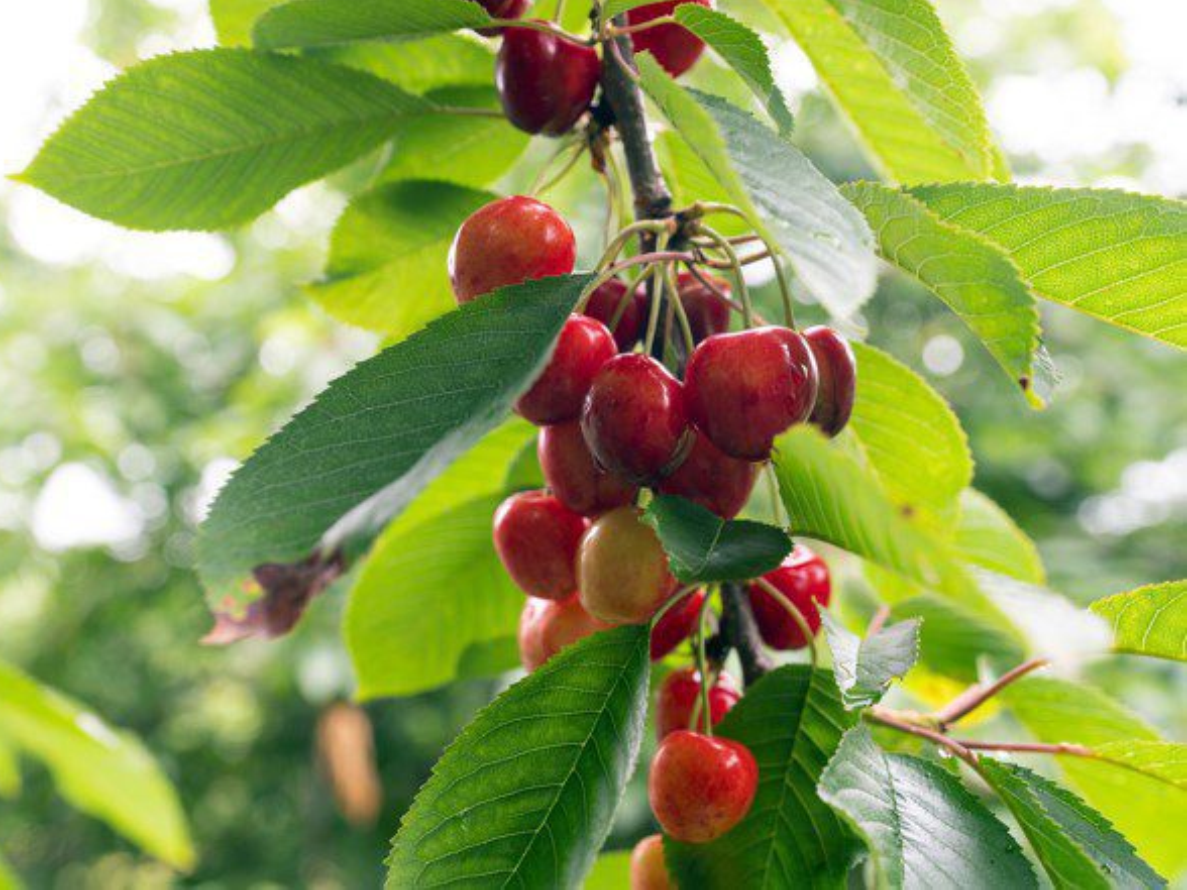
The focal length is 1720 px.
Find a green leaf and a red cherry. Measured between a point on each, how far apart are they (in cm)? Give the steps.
Green leaf: pixel (217, 138), depth ~ 35.2 cm
Red cherry: pixel (749, 388), depth ~ 27.8 cm
Gap across the image ~ 11.2 cm
Depth gap = 35.2 - 27.8 = 7.4 cm
Distance = sqrt(gap across the image**2 + depth gap**2) = sqrt(11.2**2 + 7.4**2) = 13.4 cm
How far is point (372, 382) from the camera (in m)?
0.277
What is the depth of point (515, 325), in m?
0.280
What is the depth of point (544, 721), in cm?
29.3
